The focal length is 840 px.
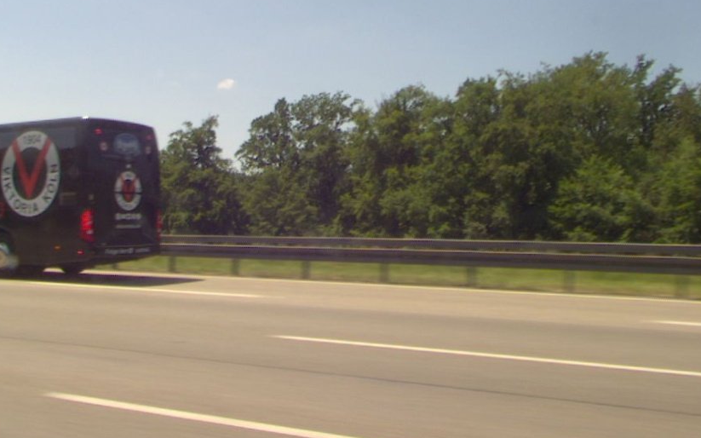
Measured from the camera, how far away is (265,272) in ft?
68.8

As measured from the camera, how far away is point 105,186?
17120mm

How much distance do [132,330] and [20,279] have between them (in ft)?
29.9

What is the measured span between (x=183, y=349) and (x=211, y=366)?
3.88 feet

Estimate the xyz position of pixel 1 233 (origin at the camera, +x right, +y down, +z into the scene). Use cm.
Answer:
(-801, 32, 1849)

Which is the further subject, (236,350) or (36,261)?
(36,261)

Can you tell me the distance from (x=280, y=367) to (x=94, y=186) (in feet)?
33.9

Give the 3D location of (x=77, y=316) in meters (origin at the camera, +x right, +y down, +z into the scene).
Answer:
(-4.05, 1.39, 12.05)

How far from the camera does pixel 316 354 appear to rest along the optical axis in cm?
907

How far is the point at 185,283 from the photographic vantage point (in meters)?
17.9

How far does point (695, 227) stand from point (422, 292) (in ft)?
211

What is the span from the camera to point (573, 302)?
14709mm

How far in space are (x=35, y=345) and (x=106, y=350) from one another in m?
0.99

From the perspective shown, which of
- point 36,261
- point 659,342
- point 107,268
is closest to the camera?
point 659,342

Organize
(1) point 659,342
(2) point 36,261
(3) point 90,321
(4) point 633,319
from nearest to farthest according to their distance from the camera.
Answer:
1. (1) point 659,342
2. (3) point 90,321
3. (4) point 633,319
4. (2) point 36,261

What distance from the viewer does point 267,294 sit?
15501 millimetres

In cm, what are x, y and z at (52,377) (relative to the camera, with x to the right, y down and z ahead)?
(-276, 141, 751)

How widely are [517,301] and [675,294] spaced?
3832 millimetres

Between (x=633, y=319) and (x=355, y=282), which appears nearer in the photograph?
(x=633, y=319)

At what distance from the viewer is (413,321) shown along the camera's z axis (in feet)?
38.7

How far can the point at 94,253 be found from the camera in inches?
670

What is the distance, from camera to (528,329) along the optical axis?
1128 cm
